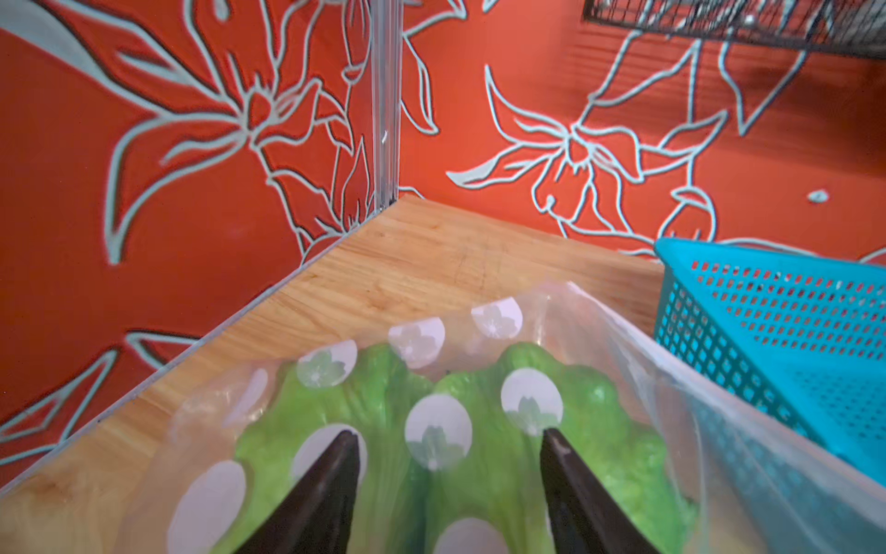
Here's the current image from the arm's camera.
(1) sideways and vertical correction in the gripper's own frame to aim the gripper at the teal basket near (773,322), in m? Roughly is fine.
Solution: To line the gripper up with the teal basket near (773,322) in its own frame, it should move 0.34 m right and 0.10 m down.
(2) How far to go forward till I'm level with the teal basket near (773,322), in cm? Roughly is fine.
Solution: Along the gripper's pointing direction, the teal basket near (773,322) lies ahead of the fingertips by 20 cm.
